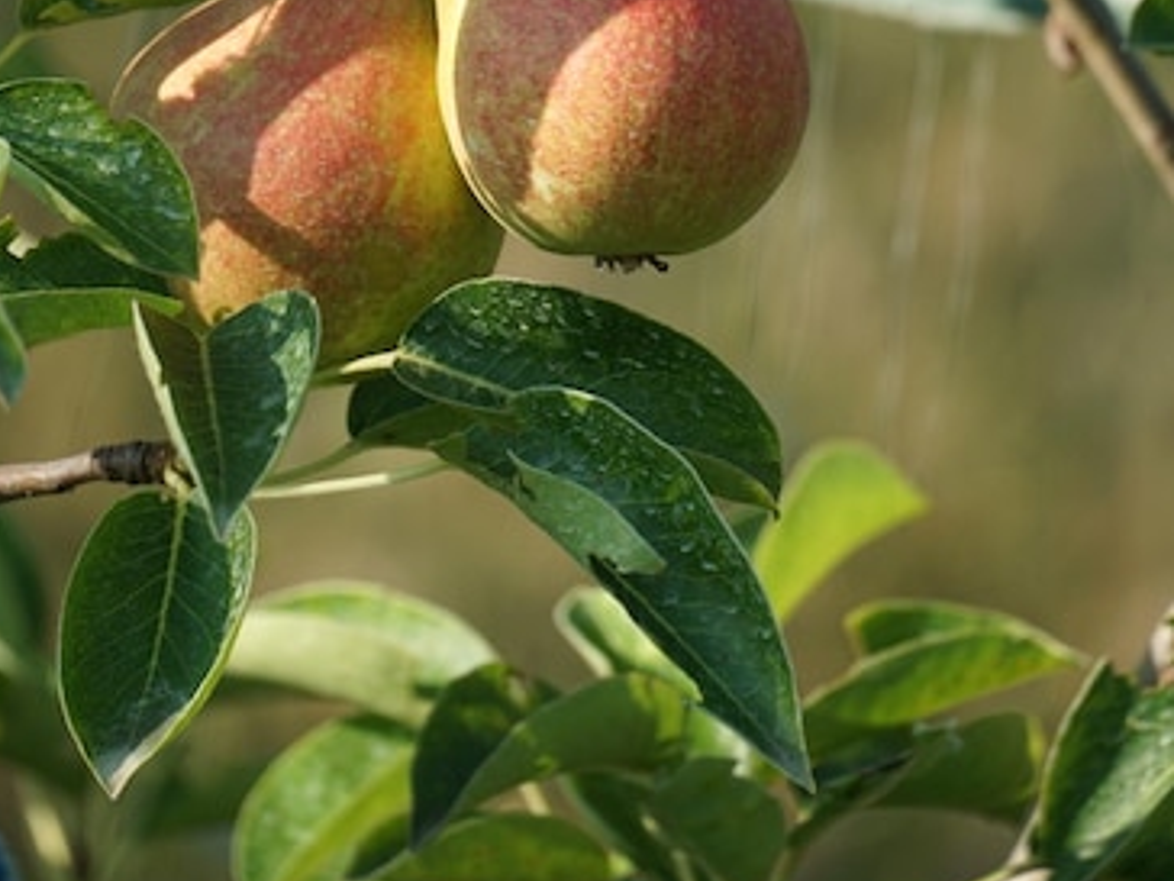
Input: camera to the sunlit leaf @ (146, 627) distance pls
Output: 77.7 centimetres
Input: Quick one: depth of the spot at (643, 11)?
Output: 78.0 centimetres
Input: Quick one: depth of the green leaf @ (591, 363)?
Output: 80.4 centimetres
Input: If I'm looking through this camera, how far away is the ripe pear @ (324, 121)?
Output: 79.5 centimetres
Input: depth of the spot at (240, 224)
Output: 79.0 centimetres
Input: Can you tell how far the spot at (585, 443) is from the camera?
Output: 77.4 centimetres
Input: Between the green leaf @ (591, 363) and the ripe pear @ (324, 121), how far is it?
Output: 6.6 centimetres
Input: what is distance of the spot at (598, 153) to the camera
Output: 77.4 centimetres
